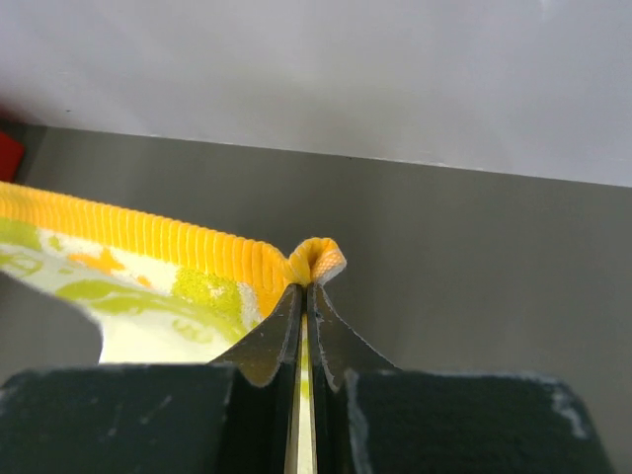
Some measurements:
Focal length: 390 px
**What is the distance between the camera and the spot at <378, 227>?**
Close to 32.5 cm.

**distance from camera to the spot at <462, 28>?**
Looks like 19.8 cm.

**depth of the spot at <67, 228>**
Roughly 17.6 cm from the viewpoint.

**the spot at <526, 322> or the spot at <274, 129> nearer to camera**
Closer: the spot at <526, 322>

